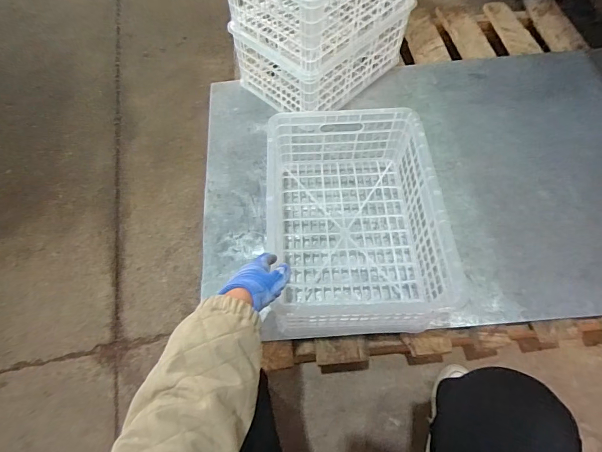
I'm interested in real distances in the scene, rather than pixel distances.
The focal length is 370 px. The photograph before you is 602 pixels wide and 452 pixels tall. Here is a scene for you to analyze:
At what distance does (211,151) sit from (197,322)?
25.26 inches

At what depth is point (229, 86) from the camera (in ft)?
3.421

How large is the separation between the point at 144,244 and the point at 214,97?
0.456m

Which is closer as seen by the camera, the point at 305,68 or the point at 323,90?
the point at 305,68

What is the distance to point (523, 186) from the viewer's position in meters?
0.896

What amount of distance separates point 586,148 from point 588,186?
0.116 meters

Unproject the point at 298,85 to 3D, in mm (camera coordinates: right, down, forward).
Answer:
(-9, -341, 879)

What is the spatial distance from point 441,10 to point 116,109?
1124 mm

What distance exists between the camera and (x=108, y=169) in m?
1.145

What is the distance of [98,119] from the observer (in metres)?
1.188

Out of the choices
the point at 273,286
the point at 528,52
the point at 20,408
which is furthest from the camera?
the point at 528,52

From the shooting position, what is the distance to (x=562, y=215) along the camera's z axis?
86.5 cm

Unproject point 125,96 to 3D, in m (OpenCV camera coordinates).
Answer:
(-0.579, -0.424, 1.160)

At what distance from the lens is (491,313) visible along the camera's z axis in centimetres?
75.6

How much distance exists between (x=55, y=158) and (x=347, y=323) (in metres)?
1.004

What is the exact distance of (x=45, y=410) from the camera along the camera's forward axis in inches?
31.04

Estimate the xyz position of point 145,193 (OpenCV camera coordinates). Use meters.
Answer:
(-0.452, -0.095, 1.037)

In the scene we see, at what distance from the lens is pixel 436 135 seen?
95.3 cm

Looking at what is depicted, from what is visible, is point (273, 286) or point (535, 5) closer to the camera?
point (273, 286)

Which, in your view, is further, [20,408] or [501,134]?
[501,134]

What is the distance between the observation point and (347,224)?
813 millimetres

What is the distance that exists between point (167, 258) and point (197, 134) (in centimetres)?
39.9

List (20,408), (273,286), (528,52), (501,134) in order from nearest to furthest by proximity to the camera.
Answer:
(273,286) → (20,408) → (501,134) → (528,52)
